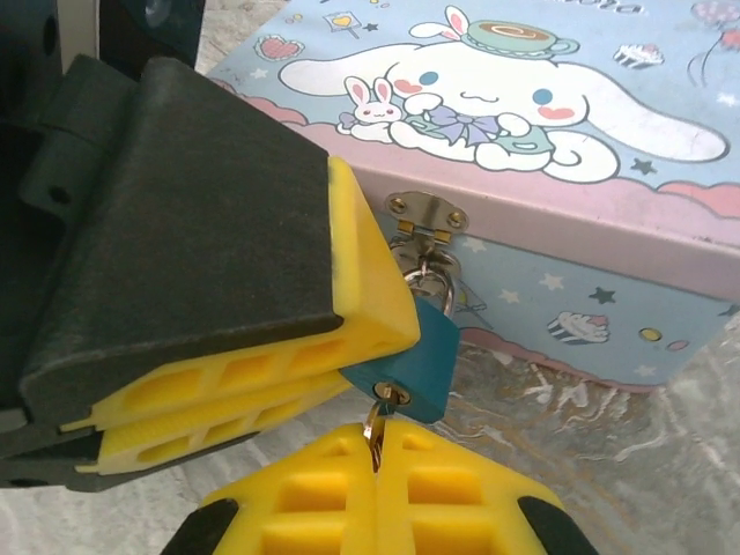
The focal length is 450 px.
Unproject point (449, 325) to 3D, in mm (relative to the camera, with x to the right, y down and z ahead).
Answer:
(18, 11, 103)

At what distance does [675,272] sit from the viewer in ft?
0.34

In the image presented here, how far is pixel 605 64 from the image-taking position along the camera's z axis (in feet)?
0.46

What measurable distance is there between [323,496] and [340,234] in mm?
43

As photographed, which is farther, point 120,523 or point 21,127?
point 120,523

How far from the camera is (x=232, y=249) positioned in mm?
65

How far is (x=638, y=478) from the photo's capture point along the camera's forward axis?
136 millimetres

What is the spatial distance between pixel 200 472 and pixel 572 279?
0.13 meters

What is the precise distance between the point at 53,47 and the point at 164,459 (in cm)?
7.8

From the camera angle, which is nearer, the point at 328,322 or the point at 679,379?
the point at 328,322

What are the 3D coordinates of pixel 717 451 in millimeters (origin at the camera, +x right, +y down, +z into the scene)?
(108, 54, 140)

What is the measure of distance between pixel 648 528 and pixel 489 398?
5.6 centimetres

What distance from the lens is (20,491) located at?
14.4cm

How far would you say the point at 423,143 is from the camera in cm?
12.1

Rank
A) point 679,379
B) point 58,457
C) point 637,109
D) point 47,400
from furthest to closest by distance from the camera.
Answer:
point 679,379 → point 637,109 → point 58,457 → point 47,400

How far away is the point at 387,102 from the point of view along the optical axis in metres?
0.13

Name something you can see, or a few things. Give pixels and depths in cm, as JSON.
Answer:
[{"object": "thin key", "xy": [376, 430], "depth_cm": 8.7}, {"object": "tin", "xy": [544, 139], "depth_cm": 11.9}, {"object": "padlock", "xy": [426, 353], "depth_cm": 9.6}]

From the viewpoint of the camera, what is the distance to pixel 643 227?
3.95 inches
